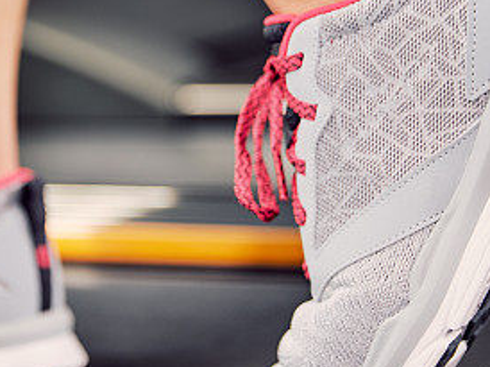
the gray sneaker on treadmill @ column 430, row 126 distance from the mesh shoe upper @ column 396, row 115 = 1.4 centimeters.
